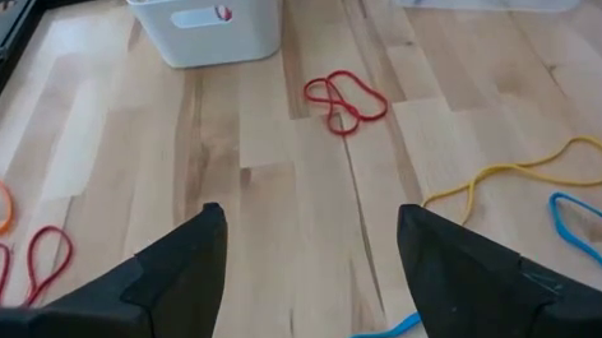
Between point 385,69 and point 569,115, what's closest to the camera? point 569,115
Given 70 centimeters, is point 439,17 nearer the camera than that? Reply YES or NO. YES
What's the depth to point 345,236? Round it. 29 centimeters
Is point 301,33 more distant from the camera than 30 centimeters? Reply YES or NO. YES
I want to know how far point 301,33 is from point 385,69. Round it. 10 centimeters
